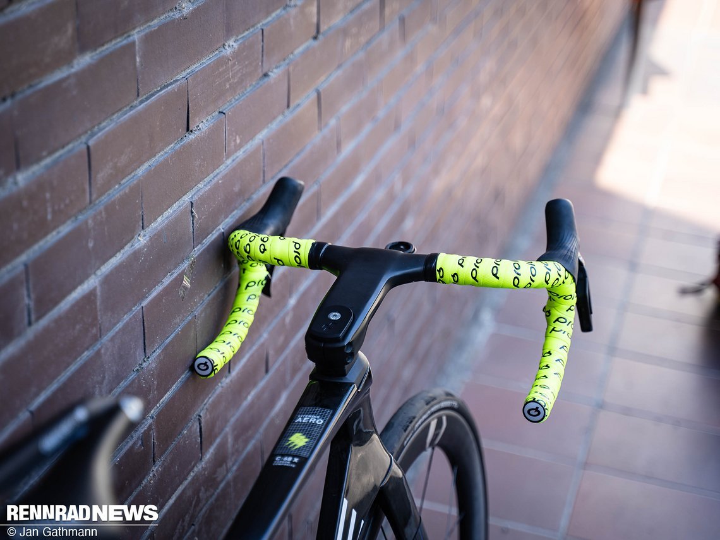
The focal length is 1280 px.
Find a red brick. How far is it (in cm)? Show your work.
Position in the image: (82, 250)
Edges: (30, 302), (139, 194)
Size in pixels = √((139 − 30)² + (302 − 194)²) = 153 px
Real size ≈ 15.5 cm
Depth = focal length × real size / size in pixels = 1280 × 15.5 / 153 = 129.7 cm
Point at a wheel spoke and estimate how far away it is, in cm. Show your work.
Position in the image: (426, 481)
Edges: (419, 513), (433, 446)
Size in pixels = √((433 − 419)² + (513 − 446)²) = 68 px
Real size ≈ 11.3 cm
Depth = focal length × real size / size in pixels = 1280 × 11.3 / 68 = 212.7 cm
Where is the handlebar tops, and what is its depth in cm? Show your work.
Position in the image: (390, 273)
Edges: (240, 282), (588, 299)
Size in pixels = √((588 − 240)² + (299 − 282)²) = 348 px
Real size ≈ 39.2 cm
Depth = focal length × real size / size in pixels = 1280 × 39.2 / 348 = 144.2 cm
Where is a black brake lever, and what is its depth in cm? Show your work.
Position in the image: (584, 297)
Edges: (579, 253), (587, 331)
Size in pixels = √((587 − 579)² + (331 − 253)²) = 78 px
Real size ≈ 9.4 cm
Depth = focal length × real size / size in pixels = 1280 × 9.4 / 78 = 154.3 cm
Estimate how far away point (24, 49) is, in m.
1.171
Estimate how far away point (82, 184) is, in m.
1.272
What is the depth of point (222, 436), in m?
1.708
